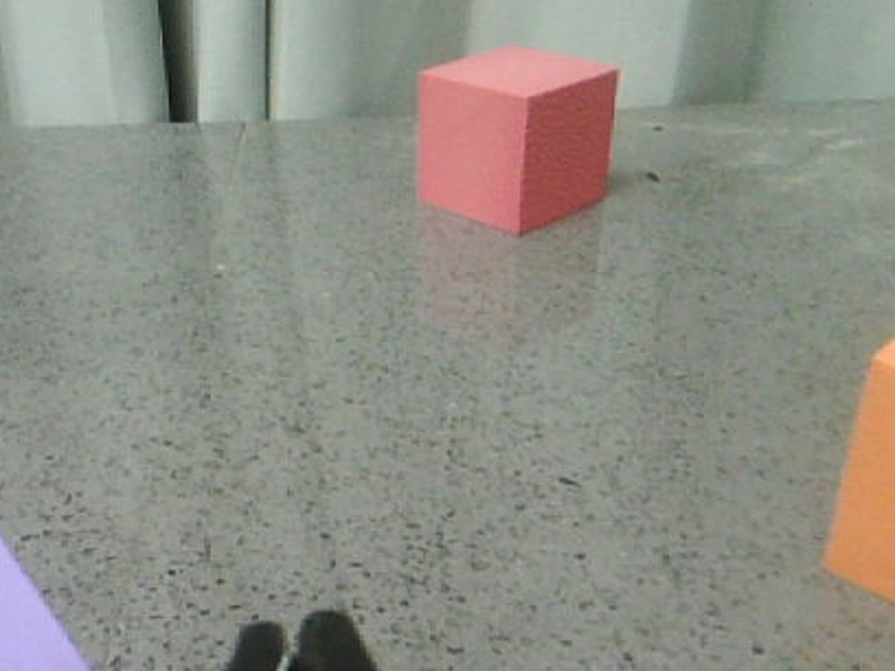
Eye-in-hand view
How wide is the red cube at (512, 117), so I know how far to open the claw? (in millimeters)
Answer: 84 millimeters
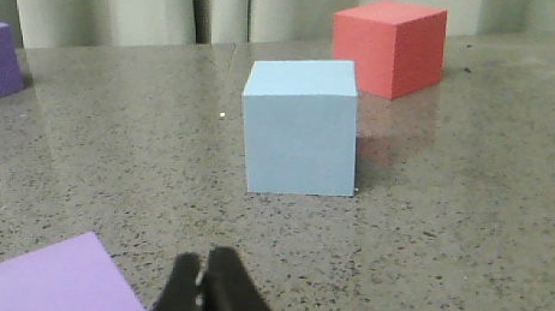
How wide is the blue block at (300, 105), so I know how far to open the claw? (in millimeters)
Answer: 59 millimeters
